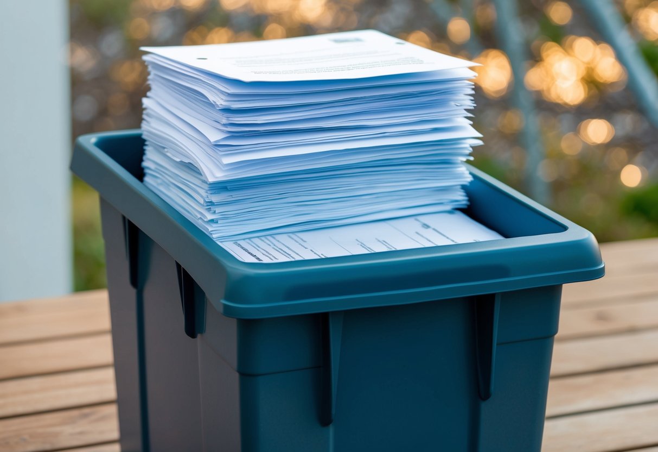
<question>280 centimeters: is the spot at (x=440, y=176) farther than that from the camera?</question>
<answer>no</answer>
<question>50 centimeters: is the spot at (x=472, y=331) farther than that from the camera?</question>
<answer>yes</answer>
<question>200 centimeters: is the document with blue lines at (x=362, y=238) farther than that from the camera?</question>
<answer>no</answer>
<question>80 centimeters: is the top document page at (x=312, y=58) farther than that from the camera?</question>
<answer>yes</answer>
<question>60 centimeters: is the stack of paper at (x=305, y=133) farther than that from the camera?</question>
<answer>yes</answer>
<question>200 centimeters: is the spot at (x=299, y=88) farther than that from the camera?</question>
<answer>no</answer>
